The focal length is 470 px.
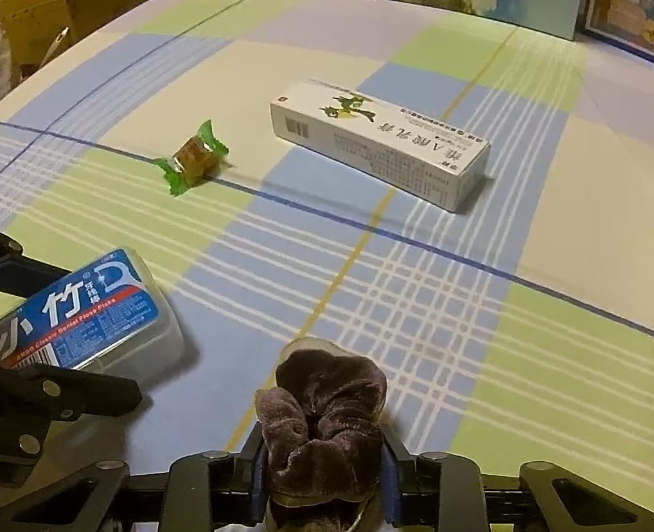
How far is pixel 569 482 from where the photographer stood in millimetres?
76

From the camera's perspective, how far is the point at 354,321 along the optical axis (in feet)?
0.683

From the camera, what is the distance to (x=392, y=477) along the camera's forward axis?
99 mm

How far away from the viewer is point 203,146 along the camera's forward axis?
0.889ft

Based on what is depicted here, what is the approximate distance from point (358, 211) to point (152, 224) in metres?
0.113

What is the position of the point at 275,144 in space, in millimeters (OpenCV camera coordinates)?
(-32, -76, 295)

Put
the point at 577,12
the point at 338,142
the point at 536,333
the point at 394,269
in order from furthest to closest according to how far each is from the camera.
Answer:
1. the point at 577,12
2. the point at 338,142
3. the point at 394,269
4. the point at 536,333

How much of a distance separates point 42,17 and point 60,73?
763mm

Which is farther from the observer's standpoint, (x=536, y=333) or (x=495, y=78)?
(x=495, y=78)

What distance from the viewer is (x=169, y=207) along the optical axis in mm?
264

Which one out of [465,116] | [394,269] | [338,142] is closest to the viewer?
[394,269]

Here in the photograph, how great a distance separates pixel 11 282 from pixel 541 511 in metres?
0.209

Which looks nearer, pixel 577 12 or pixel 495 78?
pixel 495 78

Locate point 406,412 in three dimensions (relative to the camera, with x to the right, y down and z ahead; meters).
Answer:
(0.031, 0.056, 0.179)

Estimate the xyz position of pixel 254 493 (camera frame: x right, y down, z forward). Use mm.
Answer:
(-15, 48, 94)

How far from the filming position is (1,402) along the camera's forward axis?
119 millimetres

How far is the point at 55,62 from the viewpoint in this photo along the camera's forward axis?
0.440 m

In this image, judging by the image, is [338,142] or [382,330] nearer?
[382,330]

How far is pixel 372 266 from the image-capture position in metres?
0.228

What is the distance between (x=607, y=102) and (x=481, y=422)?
299 mm

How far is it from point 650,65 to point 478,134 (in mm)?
282

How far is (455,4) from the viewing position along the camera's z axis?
1.418 ft
